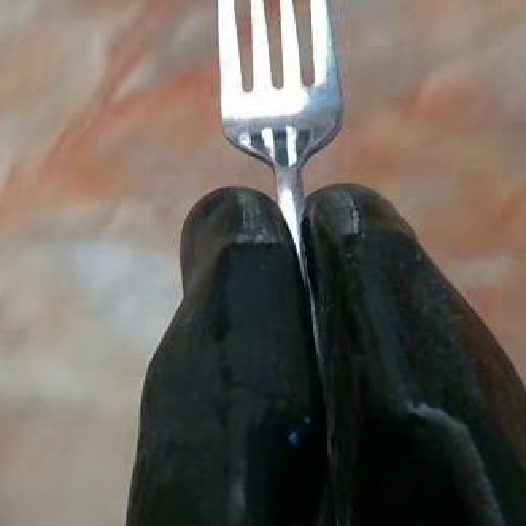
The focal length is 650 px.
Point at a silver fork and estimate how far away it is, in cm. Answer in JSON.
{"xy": [280, 124], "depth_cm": 11.7}
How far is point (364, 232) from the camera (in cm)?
7.7
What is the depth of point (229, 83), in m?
0.124
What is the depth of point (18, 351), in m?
0.213
